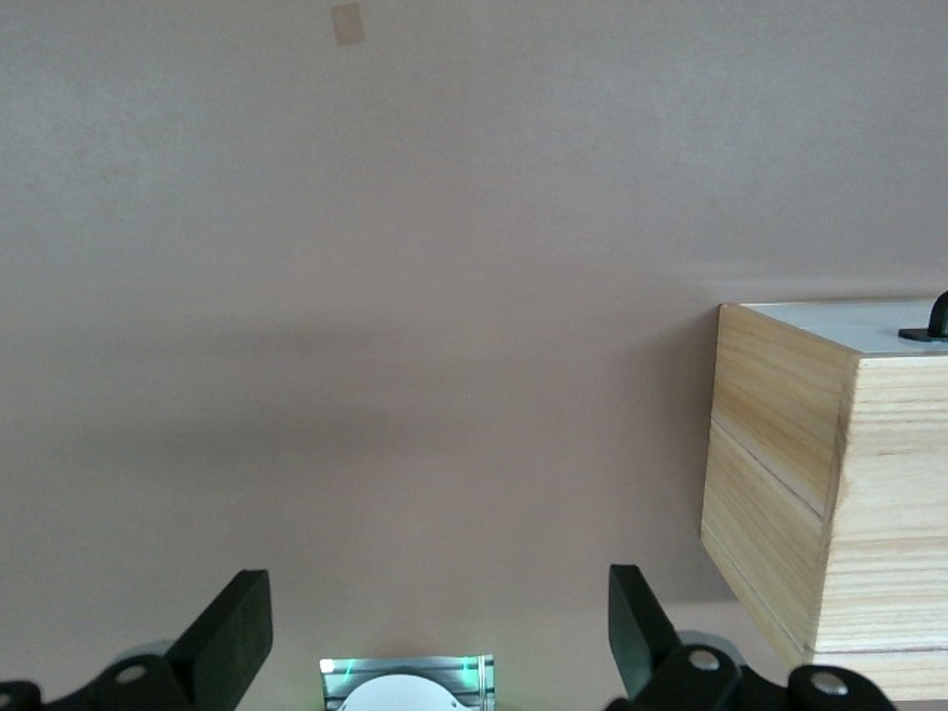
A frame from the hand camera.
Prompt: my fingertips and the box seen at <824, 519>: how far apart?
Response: 32.2 cm.

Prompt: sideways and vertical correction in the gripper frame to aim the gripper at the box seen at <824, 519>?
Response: Right 23.8 cm / down 6.0 cm.

